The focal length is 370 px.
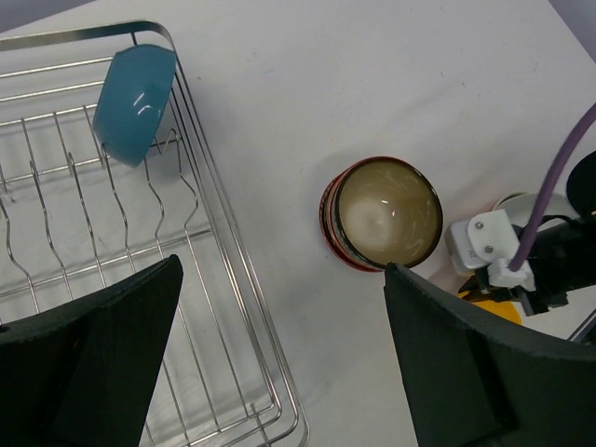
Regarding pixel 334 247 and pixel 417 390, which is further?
pixel 334 247

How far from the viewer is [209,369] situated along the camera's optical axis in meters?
0.383

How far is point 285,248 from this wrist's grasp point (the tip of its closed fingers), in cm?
28.0

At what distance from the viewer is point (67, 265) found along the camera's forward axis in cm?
37.4

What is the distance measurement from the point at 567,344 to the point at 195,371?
0.371m

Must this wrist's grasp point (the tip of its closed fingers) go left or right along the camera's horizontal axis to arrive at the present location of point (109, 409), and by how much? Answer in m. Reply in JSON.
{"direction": "left", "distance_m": 0.043}

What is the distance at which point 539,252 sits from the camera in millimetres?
307

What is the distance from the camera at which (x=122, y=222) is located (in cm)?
39.5

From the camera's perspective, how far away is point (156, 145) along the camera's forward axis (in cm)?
41.4

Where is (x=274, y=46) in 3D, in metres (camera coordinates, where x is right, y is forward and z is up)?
(-0.030, 0.484, 0.240)

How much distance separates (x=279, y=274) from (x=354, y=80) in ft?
0.936

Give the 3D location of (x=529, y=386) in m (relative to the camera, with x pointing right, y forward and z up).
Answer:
(0.036, 0.056, -0.025)

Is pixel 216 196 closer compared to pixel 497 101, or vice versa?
pixel 216 196

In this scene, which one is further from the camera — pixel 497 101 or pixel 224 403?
pixel 497 101

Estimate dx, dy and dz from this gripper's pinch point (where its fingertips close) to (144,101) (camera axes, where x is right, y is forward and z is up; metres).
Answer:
(-0.119, 0.149, 0.120)

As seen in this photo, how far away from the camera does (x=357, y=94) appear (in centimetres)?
49.6

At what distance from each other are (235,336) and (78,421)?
0.324 metres

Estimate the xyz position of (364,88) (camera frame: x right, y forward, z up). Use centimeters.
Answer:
(9.4, 50.1, 19.0)

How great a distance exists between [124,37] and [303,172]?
27.3 centimetres

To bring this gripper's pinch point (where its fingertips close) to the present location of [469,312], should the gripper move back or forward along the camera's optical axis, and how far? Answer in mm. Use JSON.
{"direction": "back", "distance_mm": 56}

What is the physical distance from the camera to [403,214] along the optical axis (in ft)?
1.291

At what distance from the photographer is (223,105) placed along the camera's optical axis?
1.476ft

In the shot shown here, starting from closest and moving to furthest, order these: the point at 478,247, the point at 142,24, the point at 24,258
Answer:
the point at 478,247 < the point at 142,24 < the point at 24,258

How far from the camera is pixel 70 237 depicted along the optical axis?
38.0 cm

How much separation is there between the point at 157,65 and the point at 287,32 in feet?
0.818

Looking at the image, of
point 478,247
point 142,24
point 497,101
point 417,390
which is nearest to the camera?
point 417,390

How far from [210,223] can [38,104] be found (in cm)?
23.1
